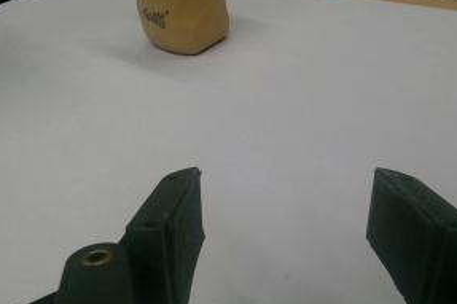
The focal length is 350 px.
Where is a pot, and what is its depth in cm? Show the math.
Location: (182, 16)
Edge pixels: (142, 23), (228, 23)
Apparent size = 228 − 142 = 86 px
Physical size ≈ 7.7 cm
Depth = focal length × physical size ÷ apparent size = 350 × 7.7 ÷ 86 = 31.3 cm
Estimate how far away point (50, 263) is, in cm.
17.1
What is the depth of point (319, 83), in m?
0.262
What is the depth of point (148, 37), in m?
0.324
